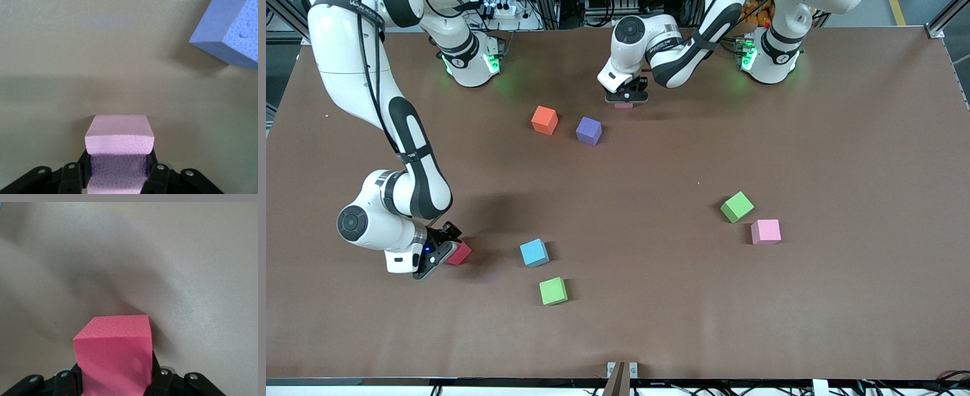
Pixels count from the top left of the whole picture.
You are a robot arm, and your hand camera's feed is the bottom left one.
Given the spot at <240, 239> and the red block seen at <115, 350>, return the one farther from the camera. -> The spot at <240, 239>.
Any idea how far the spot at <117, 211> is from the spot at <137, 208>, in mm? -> 21 mm.
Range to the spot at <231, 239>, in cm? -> 15 cm.
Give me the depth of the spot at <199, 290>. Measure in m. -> 0.16 m.
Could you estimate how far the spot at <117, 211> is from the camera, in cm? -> 16 cm.
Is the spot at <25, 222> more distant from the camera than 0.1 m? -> Yes.
